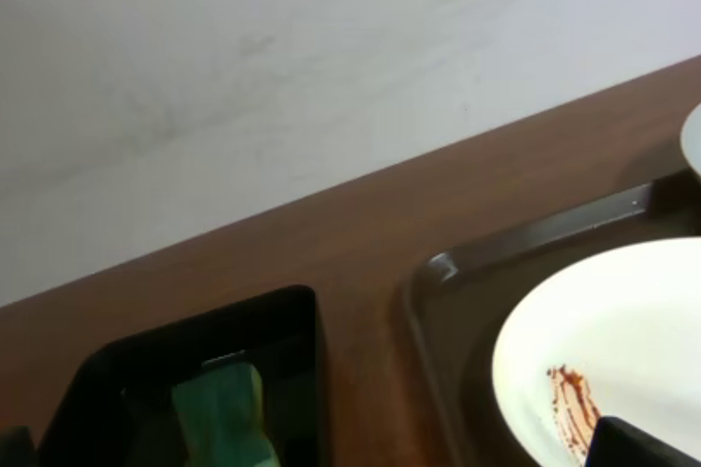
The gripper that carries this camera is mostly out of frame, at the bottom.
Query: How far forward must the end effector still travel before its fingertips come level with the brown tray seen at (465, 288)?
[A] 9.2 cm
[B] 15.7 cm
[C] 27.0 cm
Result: C
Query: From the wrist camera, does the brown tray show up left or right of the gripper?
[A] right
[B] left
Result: A
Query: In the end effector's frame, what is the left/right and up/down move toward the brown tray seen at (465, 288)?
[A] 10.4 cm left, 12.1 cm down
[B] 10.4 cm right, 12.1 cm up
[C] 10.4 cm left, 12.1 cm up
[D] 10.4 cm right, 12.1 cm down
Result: D
